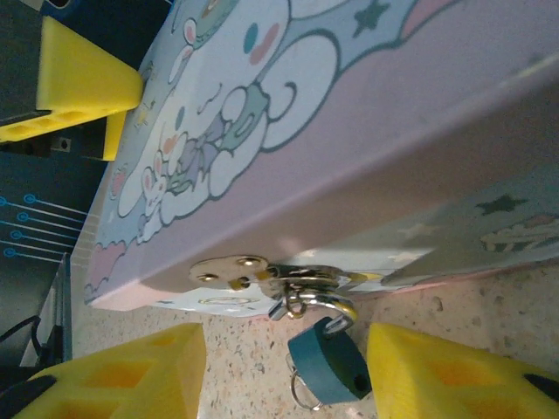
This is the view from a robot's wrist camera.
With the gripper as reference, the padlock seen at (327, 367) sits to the right.
